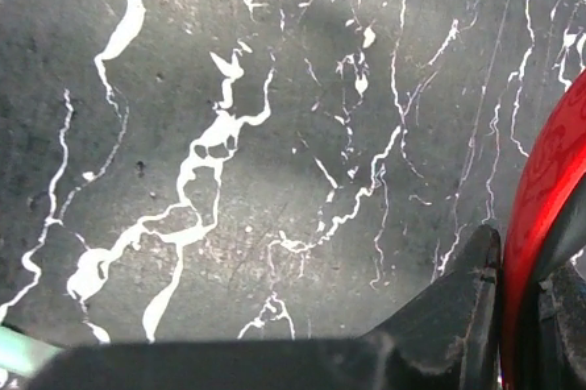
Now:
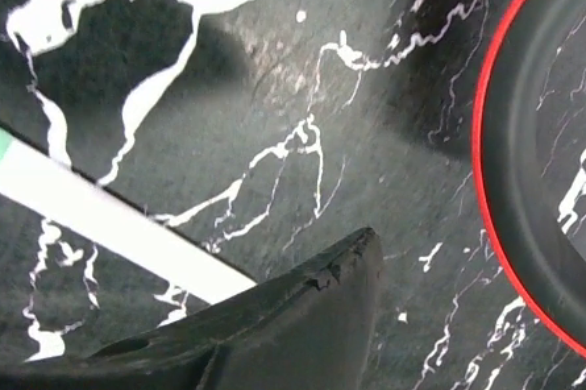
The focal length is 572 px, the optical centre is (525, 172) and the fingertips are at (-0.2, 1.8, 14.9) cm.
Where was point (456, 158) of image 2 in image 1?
[401, 295]
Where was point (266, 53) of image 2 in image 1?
[231, 259]
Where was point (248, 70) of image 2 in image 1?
[221, 273]
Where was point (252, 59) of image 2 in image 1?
[222, 266]
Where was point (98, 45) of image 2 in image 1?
[121, 284]
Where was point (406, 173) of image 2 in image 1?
[362, 316]
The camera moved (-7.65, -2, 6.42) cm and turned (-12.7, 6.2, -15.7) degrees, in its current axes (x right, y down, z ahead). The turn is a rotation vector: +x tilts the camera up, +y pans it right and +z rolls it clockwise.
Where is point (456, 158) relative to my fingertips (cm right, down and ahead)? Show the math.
Match in image 1: (401, 295)
Lens distortion: small
Corrected for the turn = (401, 295) rotated by (12.7, -6.2, 15.7) degrees = (325, 123)
Shift in x = 325 - 456 = -131 px
Pixels from centre = 325 - 525 = -200 px
Depth = (focal length × move right - pixels from centre × move ahead) / shift = (572 × (-7.65) - (-200) × 6.42) / (-131) = (-4375.8 - (-1284)) / (-131) = -3091.8 / (-131) = 23.6 cm
Right of the camera = (x - centre x) × depth / focal length = (456 - 525) × 23.6 / 572 = -2.8 cm
Down from the camera = (y - centre y) × depth / focal length = (158 - 172) × 23.6 / 572 = -0.6 cm
From the fingertips = (right, down, depth) - fingertips = (-2.8, -0.6, 23.6) - (-0.2, 1.8, 14.9) = (-2.6, -2.4, 8.7) cm
If I closed now, would that point be between the fingertips? no
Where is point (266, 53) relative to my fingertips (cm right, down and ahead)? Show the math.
Match in image 1: (231, 259)
Lens distortion: small
Corrected for the turn = (231, 259) rotated by (12.7, -6.2, 15.7) degrees = (150, 37)
Shift in x = 150 - 266 = -116 px
Pixels from centre = 150 - 525 = -375 px
Depth = (focal length × move right - pixels from centre × move ahead) / shift = (572 × (-7.65) - (-375) × 6.42) / (-116) = (-4375.8 - (-2407.5)) / (-116) = -1968.3 / (-116) = 17.0 cm
Right of the camera = (x - centre x) × depth / focal length = (266 - 525) × 17.0 / 572 = -7.7 cm
Down from the camera = (y - centre y) × depth / focal length = (53 - 172) × 17.0 / 572 = -3.5 cm
From the fingertips = (right, down, depth) - fingertips = (-7.7, -3.5, 17.0) - (-0.2, 1.8, 14.9) = (-7.5, -5.3, 2.1) cm
If I closed now, would that point be between the fingertips? no
